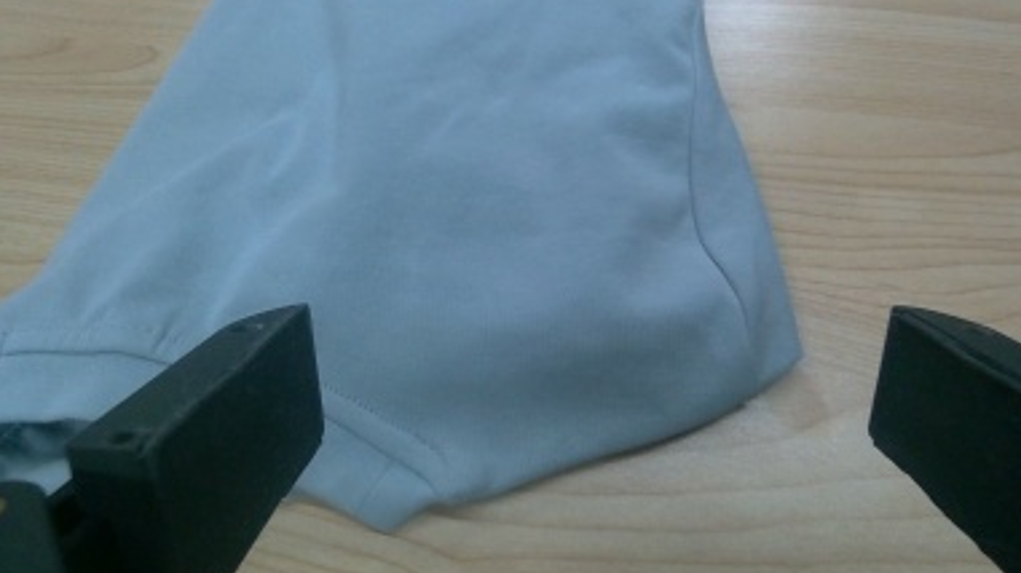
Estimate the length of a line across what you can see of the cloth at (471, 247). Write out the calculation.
Physical size ≈ 21.9 cm
Edges: (57, 247), (773, 247)
Apparent size = 773 - 57 = 716 px
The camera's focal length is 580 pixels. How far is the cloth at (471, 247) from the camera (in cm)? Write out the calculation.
Distance = focal length * physical size / apparent size = 580 * 21.9 / 716 = 17.7 cm
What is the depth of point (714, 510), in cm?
15.4
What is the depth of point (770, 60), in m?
0.218
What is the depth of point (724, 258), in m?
0.167
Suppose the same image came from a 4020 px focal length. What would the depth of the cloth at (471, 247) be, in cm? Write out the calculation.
Distance = focal length * physical size / apparent size = 4020 * 21.9 / 716 = 123.0 cm
